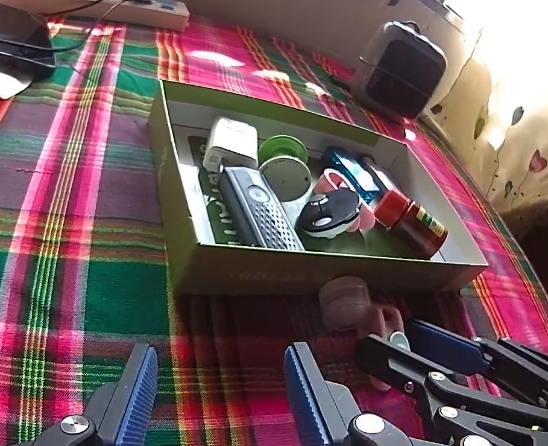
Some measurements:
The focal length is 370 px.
Which has more distance from the camera: the point at x=477, y=399 or the point at x=135, y=187?
The point at x=135, y=187 is more distant.
What's the z-distance of the point at x=478, y=145 from the camera?
Roughly 680 mm.
Tell me the distance from the viewpoint to the point at x=481, y=20.
Looks like 605 mm.
The point at x=145, y=407 is how far from the camera?
Looks like 89 mm.
Is the point at x=23, y=334 less than 200 mm from the camera? (yes/no)
yes
